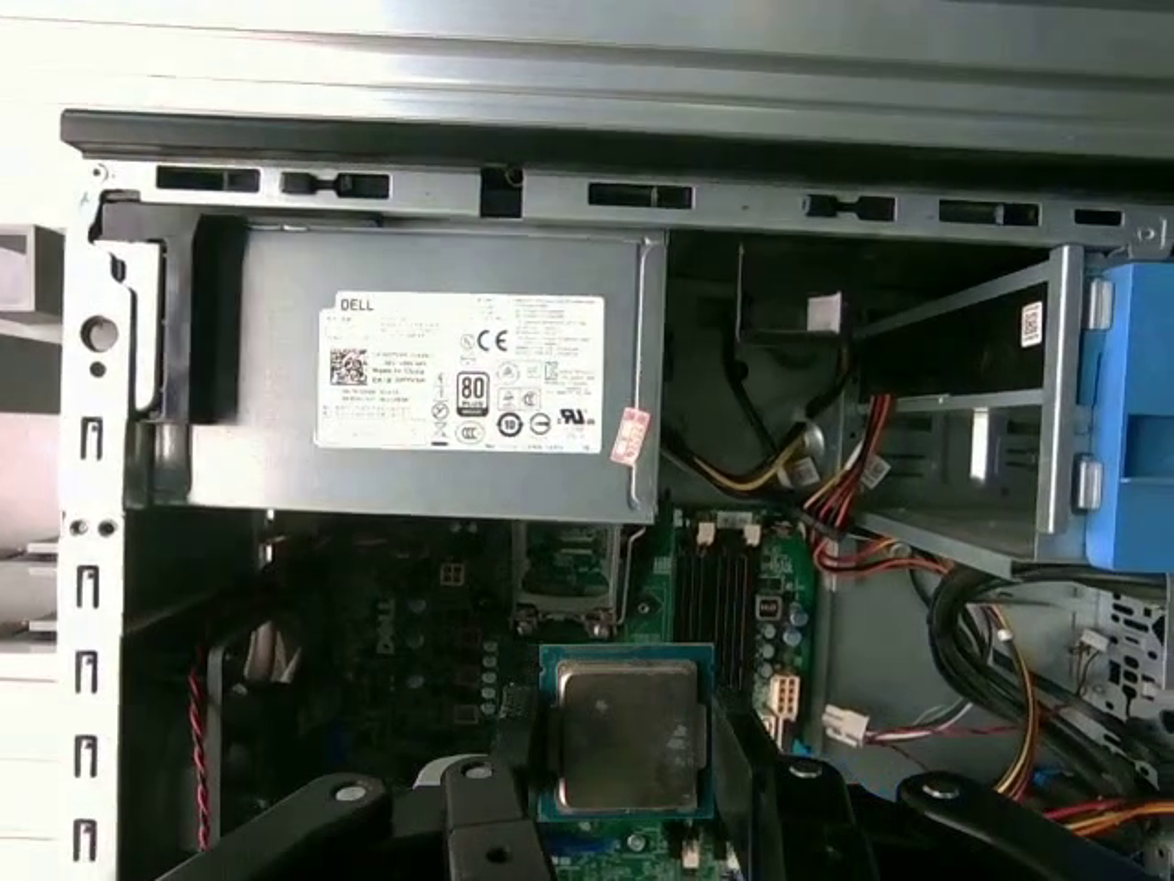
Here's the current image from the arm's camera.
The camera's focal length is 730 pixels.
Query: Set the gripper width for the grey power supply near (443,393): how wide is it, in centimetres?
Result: 7.9 centimetres
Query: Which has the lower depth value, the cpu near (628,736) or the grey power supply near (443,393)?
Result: the cpu
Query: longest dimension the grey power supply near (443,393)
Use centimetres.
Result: 11.5 centimetres
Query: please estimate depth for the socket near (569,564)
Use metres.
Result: 0.342 metres
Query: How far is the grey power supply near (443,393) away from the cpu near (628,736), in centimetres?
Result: 10.1 centimetres
